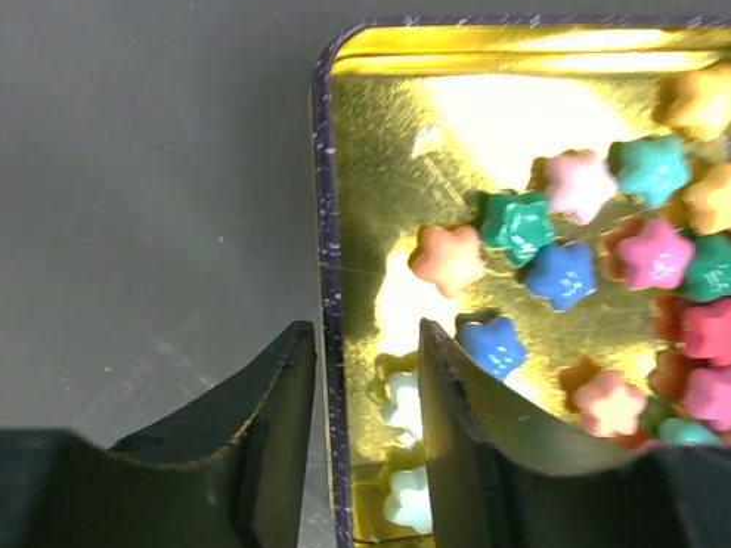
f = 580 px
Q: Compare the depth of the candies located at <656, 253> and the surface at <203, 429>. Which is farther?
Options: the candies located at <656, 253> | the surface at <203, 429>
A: the candies located at <656, 253>
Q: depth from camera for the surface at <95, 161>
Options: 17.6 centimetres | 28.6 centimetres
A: 17.6 centimetres
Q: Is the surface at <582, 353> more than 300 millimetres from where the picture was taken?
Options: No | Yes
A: No
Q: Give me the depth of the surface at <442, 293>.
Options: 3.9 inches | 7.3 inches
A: 7.3 inches
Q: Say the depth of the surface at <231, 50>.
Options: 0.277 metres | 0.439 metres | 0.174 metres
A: 0.174 metres
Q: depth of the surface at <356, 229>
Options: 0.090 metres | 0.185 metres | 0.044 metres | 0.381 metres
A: 0.185 metres
